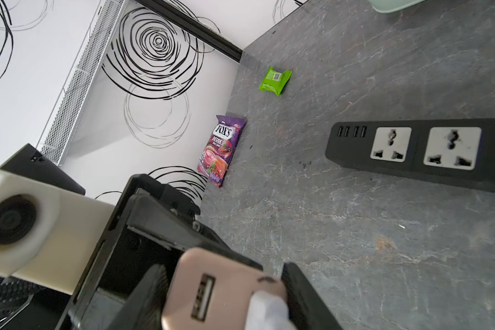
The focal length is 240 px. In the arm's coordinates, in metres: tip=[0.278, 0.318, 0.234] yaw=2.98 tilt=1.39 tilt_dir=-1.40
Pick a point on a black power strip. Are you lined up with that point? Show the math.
Black power strip: at (424, 153)
Where the gripper would land if lowered vertically: (489, 321)
Offset right in the image ≈ 0.030 m (as if seen from straight overhead; perspective puts the point's pixel left of the landing spot)
Offset up in the image ≈ 0.113 m
Image right, in the arm's axes = (cos(yaw), sin(yaw)) = (cos(2.98), sin(2.98)) = (-0.987, 0.161)
Image up, in the arm's axes = (-sin(yaw), cos(yaw)) = (-0.161, -0.987)
Move = offset right * image right + offset up * image up = 0.030 * (-0.987, 0.161) + 0.113 * (-0.161, -0.987) = (-0.048, -0.107) m
New position = tip + move = (0.278, 0.318) + (-0.048, -0.107) = (0.230, 0.211) m
Distance to move = sqrt((-0.048)^2 + (-0.107)^2) = 0.117 m
Lined up (within 0.02 m)? 0.117 >= 0.02, so no
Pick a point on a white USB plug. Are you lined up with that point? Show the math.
White USB plug: at (267, 322)
Where the gripper would land if lowered vertically: (489, 321)
Offset right in the image ≈ 0.021 m (as if seen from straight overhead; perspective puts the point's pixel left of the landing spot)
Offset up in the image ≈ -0.016 m
Image right, in the arm's axes = (cos(yaw), sin(yaw)) = (cos(2.98), sin(2.98)) = (-0.987, 0.161)
Image up, in the arm's axes = (-sin(yaw), cos(yaw)) = (-0.161, -0.987)
Move = offset right * image right + offset up * image up = 0.021 * (-0.987, 0.161) + (-0.016) * (-0.161, -0.987) = (-0.018, 0.019) m
New position = tip + move = (0.278, 0.318) + (-0.018, 0.019) = (0.260, 0.337) m
Distance to move = sqrt((-0.018)^2 + 0.019^2) = 0.026 m
Lined up (within 0.02 m)? 0.026 >= 0.02, so no
